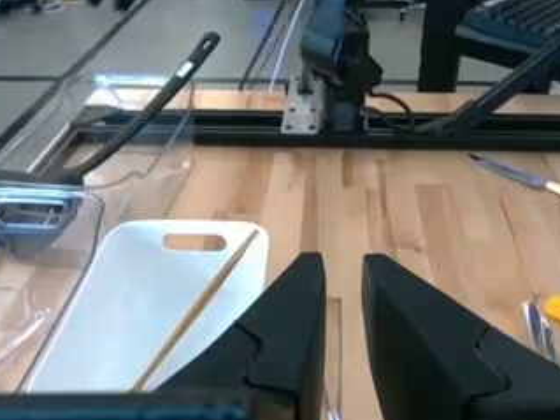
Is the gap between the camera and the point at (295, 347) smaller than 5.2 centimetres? no
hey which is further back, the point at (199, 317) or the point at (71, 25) point at (71, 25)
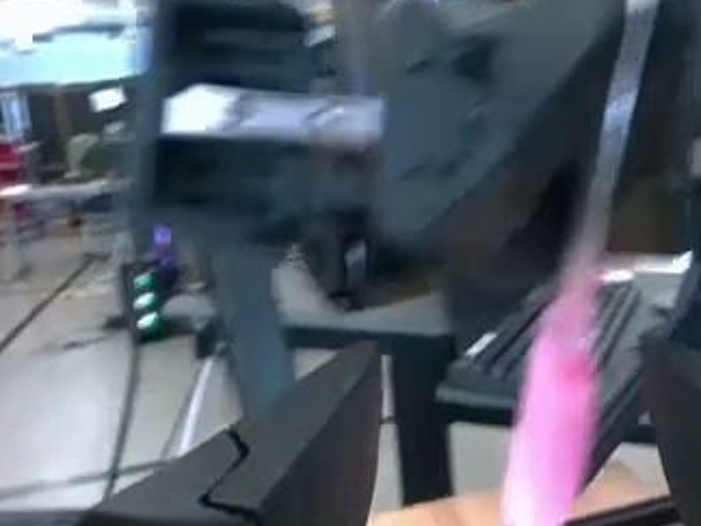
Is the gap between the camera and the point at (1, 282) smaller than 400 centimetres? no
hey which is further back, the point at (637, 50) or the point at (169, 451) point at (169, 451)
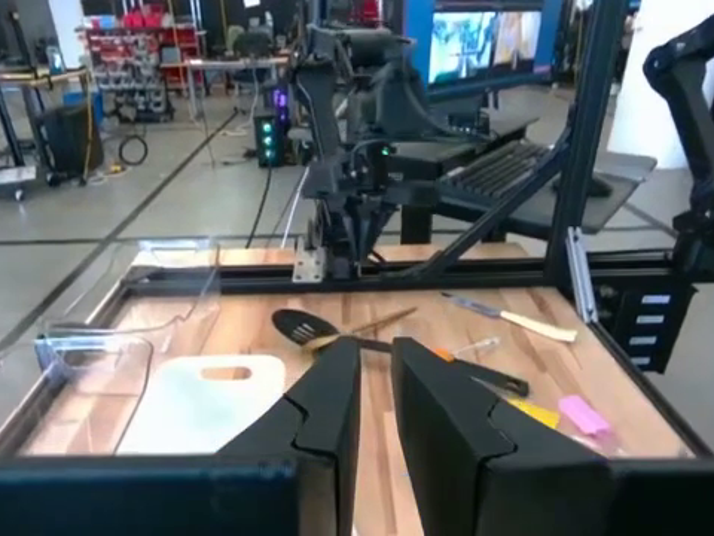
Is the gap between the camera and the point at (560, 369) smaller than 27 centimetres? no
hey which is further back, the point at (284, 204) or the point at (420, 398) point at (284, 204)
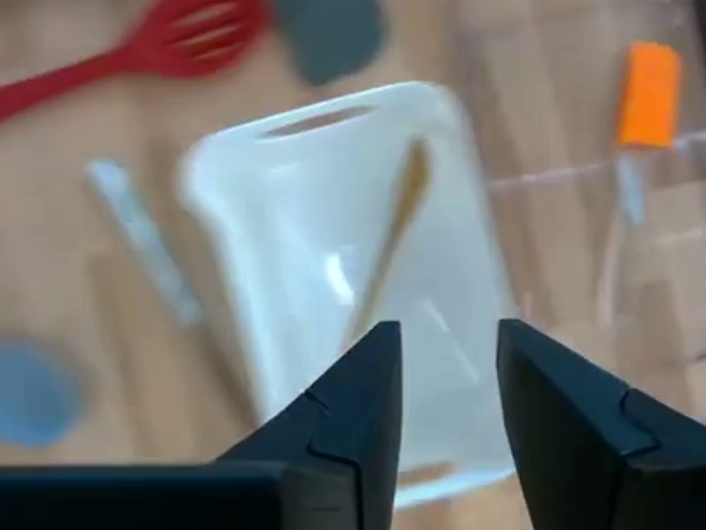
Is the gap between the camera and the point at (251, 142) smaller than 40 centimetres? yes
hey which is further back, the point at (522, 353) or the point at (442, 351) point at (442, 351)
